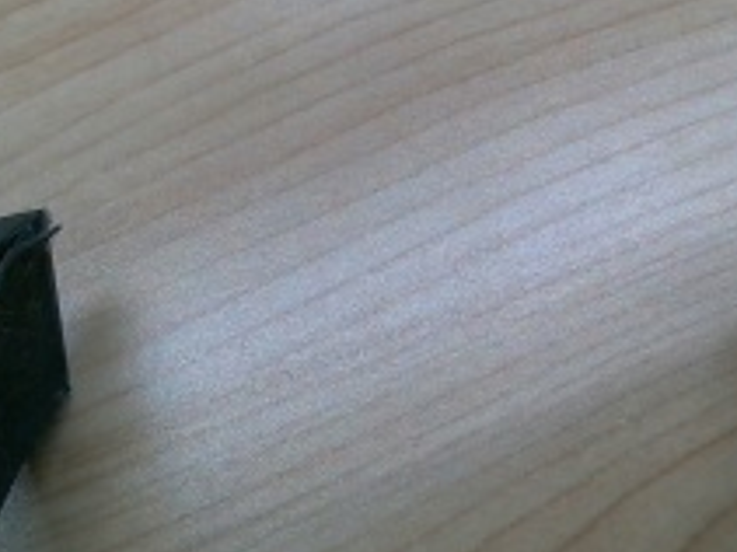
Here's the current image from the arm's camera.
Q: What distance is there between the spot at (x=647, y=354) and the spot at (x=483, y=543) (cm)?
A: Measured point to point, the spot at (x=647, y=354) and the spot at (x=483, y=543) are 3.2 centimeters apart.
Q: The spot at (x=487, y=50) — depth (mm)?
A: Along the camera's viewing axis, the spot at (x=487, y=50) is 116 millimeters out.
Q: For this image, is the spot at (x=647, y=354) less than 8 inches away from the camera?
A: yes
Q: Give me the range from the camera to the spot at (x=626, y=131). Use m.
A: The spot at (x=626, y=131) lies at roughly 0.111 meters from the camera.
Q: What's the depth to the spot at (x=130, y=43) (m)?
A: The distance between the lens and the spot at (x=130, y=43) is 0.116 meters.
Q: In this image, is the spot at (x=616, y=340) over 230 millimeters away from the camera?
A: no
